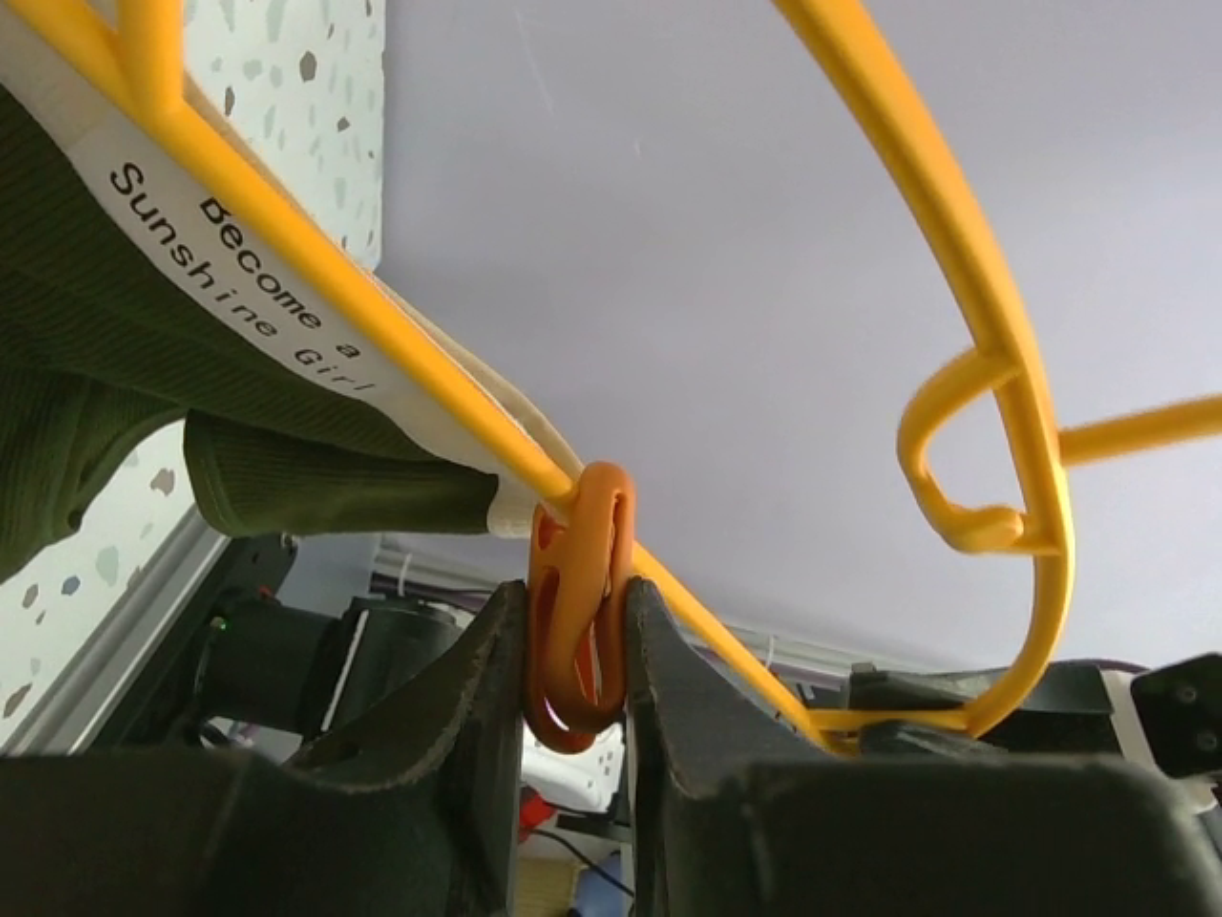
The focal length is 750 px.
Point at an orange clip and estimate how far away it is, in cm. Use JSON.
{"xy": [579, 562], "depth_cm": 13.2}
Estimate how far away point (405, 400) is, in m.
0.14
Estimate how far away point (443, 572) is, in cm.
76.7
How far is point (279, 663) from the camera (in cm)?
37.9
